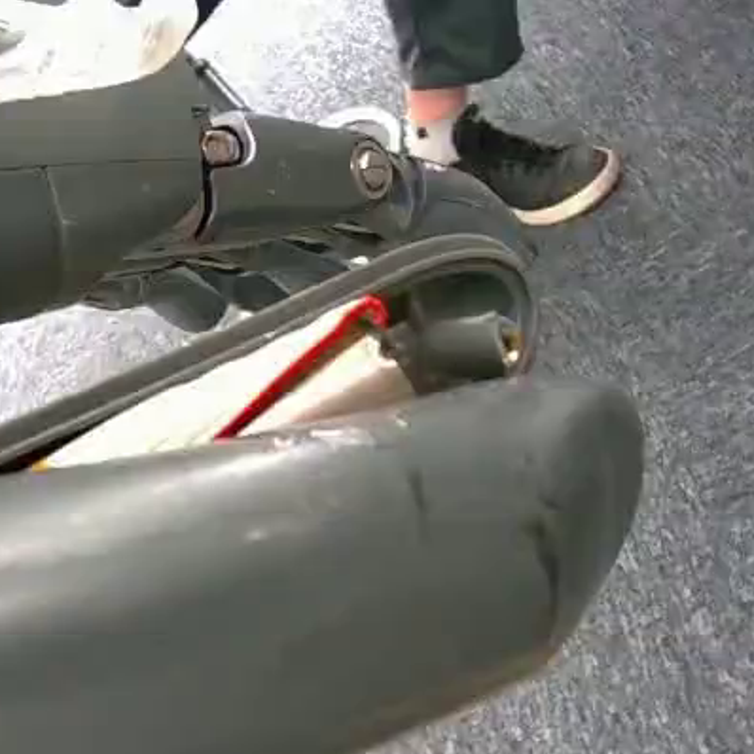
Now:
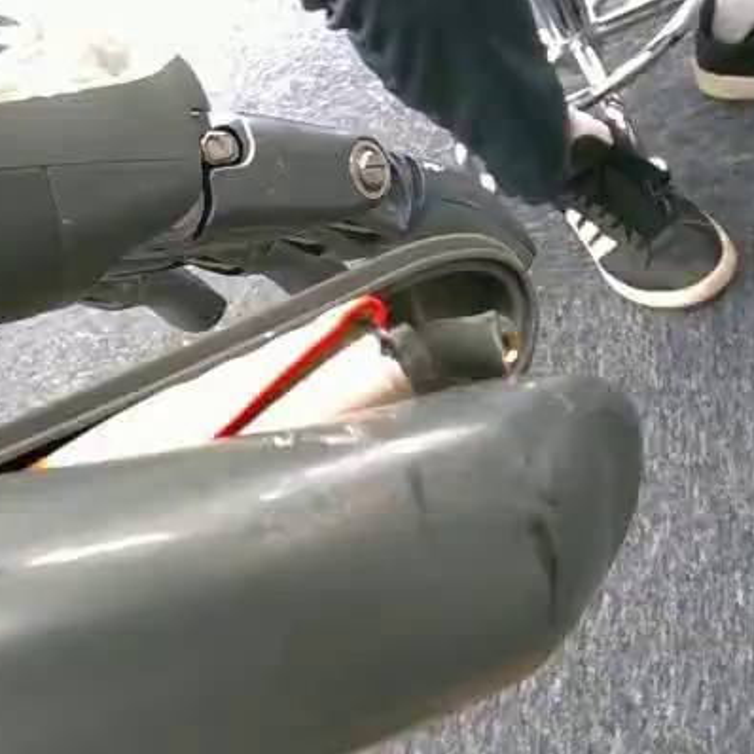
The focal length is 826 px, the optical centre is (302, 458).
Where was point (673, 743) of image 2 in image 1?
out of view
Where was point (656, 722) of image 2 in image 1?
[539, 749]
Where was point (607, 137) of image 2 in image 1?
hidden
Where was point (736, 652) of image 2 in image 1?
[582, 663]
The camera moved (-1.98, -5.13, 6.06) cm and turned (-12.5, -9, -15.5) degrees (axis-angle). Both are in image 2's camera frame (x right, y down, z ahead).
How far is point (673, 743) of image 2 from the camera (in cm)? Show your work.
Match in image 1: out of view, so can't triangulate
Depth ≈ 60.5 cm
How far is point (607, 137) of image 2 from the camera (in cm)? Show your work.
Match in image 1: hidden, so can't triangulate
Depth ≈ 83.8 cm
